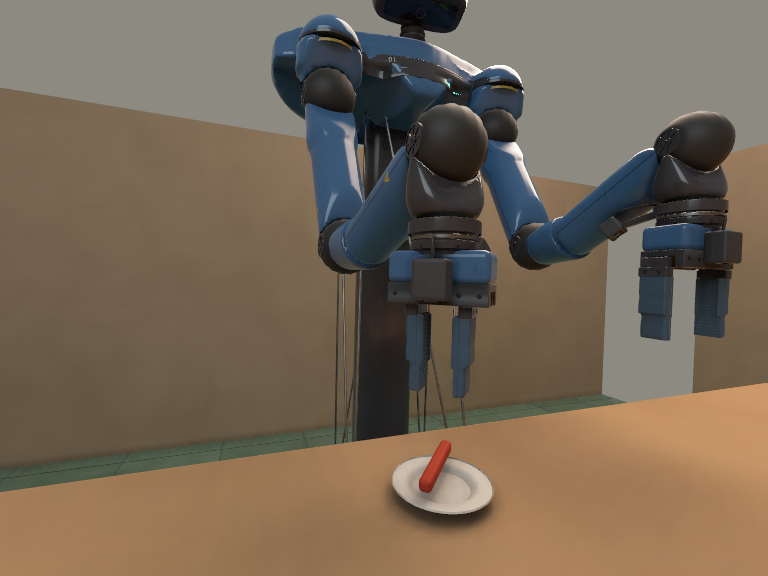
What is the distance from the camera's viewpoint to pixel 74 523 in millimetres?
283

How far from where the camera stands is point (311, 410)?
2.201 metres

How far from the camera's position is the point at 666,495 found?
0.343m

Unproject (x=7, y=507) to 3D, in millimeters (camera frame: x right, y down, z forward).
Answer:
(-321, 187, 300)

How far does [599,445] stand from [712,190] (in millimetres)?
331

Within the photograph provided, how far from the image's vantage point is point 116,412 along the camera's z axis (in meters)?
1.839

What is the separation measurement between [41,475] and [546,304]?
3.238 metres

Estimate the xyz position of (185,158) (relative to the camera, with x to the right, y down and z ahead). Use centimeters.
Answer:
(-107.9, -70.4, 191.5)

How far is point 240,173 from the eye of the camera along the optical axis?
6.610 ft

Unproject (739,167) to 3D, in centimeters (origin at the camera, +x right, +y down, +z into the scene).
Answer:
(216.0, -73.2, 214.1)

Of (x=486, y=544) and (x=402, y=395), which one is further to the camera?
(x=402, y=395)

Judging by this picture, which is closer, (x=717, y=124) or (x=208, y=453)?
(x=717, y=124)

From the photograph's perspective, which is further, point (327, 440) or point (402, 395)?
point (327, 440)

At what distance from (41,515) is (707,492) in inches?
23.95

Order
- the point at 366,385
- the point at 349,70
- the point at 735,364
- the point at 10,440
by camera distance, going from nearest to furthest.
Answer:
the point at 349,70, the point at 366,385, the point at 10,440, the point at 735,364

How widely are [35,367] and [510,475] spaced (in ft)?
7.480

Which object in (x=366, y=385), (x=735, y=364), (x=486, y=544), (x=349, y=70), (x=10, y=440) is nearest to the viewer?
(x=486, y=544)

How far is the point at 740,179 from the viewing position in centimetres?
213.5

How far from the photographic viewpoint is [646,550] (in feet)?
0.889

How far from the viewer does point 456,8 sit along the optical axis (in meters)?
0.822

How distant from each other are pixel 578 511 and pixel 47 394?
2.341 metres

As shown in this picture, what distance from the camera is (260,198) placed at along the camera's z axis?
6.748 feet

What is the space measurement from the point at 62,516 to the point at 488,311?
8.480ft
